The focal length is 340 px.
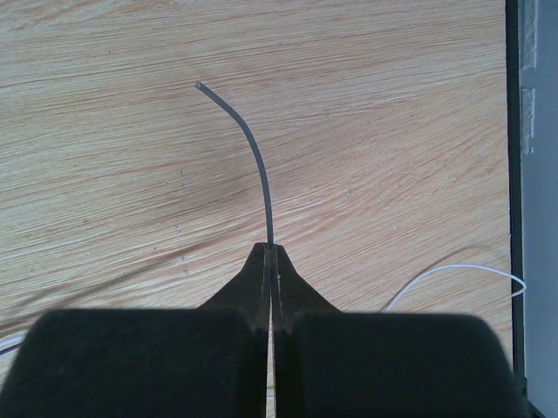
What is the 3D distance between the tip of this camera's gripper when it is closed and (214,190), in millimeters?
38

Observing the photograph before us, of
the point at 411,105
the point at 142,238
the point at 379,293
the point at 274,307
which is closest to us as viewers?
the point at 274,307

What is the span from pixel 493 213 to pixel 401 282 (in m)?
0.08

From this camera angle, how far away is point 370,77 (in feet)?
0.58

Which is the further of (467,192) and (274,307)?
(467,192)

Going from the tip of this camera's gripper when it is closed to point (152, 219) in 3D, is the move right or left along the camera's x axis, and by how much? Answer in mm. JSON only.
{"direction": "left", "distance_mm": 49}

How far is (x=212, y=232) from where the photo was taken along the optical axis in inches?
6.70

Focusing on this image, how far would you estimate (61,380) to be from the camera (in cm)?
2.9

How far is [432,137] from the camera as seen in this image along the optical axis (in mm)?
198

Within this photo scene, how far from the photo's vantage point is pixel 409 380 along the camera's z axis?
1.14 inches

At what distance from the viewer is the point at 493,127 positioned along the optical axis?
0.695 ft

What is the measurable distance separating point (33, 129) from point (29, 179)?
0.068 feet

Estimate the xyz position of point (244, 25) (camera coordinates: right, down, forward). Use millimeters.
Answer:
(-11, -82, 154)

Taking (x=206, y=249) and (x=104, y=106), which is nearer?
(x=104, y=106)

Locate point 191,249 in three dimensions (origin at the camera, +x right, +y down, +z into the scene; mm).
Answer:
(-38, 20, 169)

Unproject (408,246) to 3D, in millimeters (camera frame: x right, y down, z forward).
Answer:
(87, 24, 211)

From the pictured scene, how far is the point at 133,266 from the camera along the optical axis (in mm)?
162

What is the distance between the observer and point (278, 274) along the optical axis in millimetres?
104

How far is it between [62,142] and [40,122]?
10mm

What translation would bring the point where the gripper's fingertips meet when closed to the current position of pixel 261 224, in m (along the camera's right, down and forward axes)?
(0.002, -0.010, 0.028)

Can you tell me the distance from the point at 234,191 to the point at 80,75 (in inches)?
3.15

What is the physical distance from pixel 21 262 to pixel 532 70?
1.140 ft

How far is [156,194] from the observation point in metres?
0.16

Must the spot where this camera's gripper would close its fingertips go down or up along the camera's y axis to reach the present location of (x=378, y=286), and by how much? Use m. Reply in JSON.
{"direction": "down", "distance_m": 0.031}

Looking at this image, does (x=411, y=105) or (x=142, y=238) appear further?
(x=411, y=105)

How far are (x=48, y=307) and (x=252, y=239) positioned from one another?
0.10 metres

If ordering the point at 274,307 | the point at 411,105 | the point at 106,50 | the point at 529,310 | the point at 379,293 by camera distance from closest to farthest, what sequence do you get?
the point at 274,307
the point at 106,50
the point at 411,105
the point at 379,293
the point at 529,310
